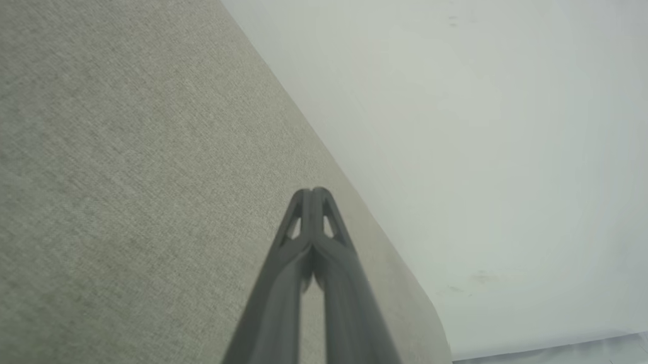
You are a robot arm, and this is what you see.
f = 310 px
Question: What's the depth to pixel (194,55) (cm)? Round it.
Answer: It's about 27 centimetres away.

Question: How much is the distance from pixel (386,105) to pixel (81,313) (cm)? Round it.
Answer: ~57 centimetres

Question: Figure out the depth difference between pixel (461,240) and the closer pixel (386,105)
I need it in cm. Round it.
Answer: It's 22 centimetres deeper.

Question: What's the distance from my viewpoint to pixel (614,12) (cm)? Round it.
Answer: Looks like 48 centimetres.

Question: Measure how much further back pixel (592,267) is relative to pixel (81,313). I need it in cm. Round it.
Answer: Looks like 72 centimetres.

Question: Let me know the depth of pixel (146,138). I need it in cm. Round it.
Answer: 19 centimetres.

